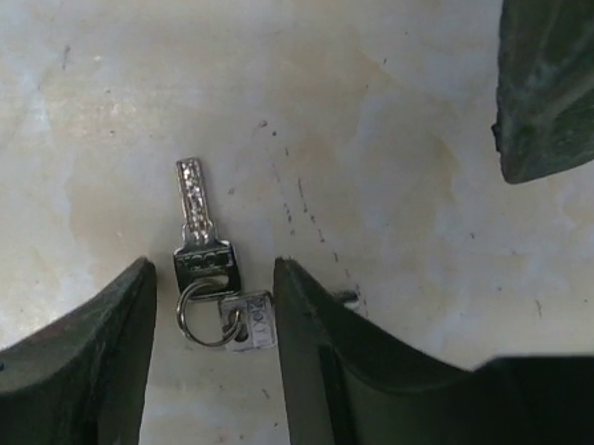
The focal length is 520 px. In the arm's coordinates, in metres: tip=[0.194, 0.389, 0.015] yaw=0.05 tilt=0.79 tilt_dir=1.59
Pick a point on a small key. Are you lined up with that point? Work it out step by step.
Small key: pixel (206, 257)
Going straight down, the gripper lands at: (218, 266)
Offset right in the image ≈ -0.004 m
Offset up in the image ≈ 0.003 m
Image right, in the arm's axes = (cos(yaw), sin(yaw)) = (cos(0.05), sin(0.05)) = (0.999, 0.050)
Image up, in the arm's axes = (-sin(yaw), cos(yaw)) = (-0.050, 0.999)
Move = offset right × image right + offset up × image up = -0.004 × (0.999, 0.050) + 0.003 × (-0.050, 0.999) = (-0.004, 0.003) m
Goal = tip + move = (0.194, 0.389) + (-0.004, 0.003) = (0.190, 0.392) m
Distance to move = √((-0.004)² + 0.003²) = 0.005 m
Lined up (within 0.02 m)? 0.005 < 0.02, so yes
